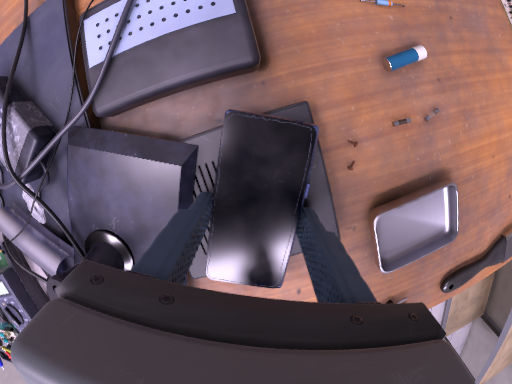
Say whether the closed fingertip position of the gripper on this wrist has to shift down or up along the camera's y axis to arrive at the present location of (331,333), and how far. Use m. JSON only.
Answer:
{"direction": "down", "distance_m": 0.023}

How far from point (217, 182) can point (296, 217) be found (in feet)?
0.223

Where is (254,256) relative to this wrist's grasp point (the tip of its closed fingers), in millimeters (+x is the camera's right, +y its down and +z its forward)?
(-1, 37, 2)

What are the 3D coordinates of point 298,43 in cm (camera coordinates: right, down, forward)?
(3.7, -13.0, 19.3)

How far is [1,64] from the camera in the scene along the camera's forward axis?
16.5cm

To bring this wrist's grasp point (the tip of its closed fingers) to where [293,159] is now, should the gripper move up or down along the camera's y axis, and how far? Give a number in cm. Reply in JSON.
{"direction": "up", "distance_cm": 4.2}

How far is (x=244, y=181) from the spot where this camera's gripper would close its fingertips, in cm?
3.2

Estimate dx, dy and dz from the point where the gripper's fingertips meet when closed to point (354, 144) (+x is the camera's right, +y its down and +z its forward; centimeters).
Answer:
(8.9, -6.1, 0.7)

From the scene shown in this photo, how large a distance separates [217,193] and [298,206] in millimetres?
64

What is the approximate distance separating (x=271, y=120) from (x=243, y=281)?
140mm

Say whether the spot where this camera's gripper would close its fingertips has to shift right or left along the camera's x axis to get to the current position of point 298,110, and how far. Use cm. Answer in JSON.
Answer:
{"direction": "right", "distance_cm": 3.3}

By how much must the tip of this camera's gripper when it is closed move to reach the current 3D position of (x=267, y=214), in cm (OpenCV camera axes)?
(0.9, 0.0, -0.9)

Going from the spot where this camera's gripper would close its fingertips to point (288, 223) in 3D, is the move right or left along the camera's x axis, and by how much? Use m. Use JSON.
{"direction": "right", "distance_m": 0.026}

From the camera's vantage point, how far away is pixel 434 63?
191 millimetres

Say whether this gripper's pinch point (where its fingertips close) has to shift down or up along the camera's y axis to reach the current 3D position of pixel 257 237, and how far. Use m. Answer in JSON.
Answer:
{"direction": "down", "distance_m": 0.020}

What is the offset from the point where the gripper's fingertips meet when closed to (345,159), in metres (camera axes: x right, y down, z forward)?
(0.083, -0.048, 0.015)

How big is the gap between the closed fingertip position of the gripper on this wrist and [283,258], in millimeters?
46

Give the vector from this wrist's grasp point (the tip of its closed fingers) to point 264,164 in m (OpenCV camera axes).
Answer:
(0.006, -0.038, -0.021)

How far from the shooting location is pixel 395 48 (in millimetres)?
190

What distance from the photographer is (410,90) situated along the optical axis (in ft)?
0.660
